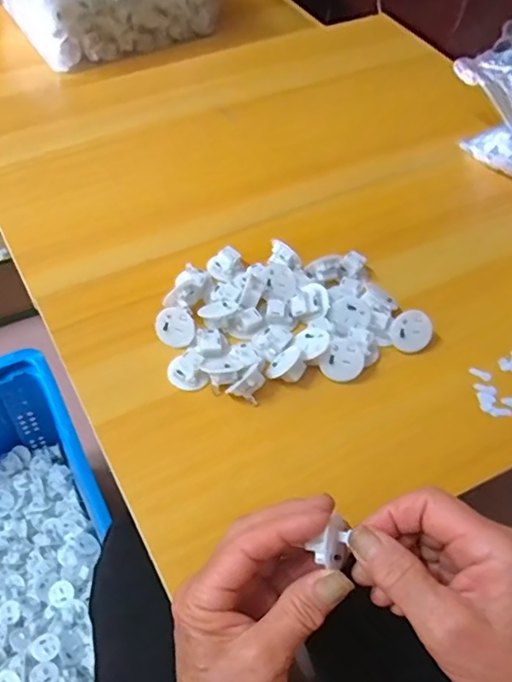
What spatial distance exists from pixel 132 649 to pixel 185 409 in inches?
7.67

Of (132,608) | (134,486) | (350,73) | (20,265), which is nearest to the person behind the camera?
(134,486)

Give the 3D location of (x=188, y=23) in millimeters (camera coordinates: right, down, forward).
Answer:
(-102, -438, 818)

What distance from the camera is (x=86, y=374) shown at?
41.7 cm

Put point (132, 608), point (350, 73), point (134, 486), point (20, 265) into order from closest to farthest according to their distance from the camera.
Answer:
point (134, 486)
point (132, 608)
point (20, 265)
point (350, 73)

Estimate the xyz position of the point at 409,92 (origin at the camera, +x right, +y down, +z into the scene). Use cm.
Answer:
(17.2, -28.4, 71.2)

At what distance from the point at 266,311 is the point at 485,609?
0.275m

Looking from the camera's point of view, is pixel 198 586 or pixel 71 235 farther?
pixel 71 235

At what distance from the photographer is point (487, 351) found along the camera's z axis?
47.7 cm

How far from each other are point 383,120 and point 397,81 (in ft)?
0.243

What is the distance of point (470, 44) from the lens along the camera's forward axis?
2.480 feet

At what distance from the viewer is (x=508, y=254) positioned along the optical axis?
54.2 cm

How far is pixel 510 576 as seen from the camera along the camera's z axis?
24.7 cm

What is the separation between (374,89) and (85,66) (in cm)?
38.9

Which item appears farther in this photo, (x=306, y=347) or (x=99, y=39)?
(x=99, y=39)

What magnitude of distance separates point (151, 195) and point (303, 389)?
26.7cm

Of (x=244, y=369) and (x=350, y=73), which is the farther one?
(x=350, y=73)

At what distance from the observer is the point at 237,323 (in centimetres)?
44.9

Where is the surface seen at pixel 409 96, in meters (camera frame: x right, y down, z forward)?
(0.171, -0.278, 0.706)

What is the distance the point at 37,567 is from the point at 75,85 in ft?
2.128

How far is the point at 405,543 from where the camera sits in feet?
0.957

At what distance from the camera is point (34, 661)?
1.842 feet

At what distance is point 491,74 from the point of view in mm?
608
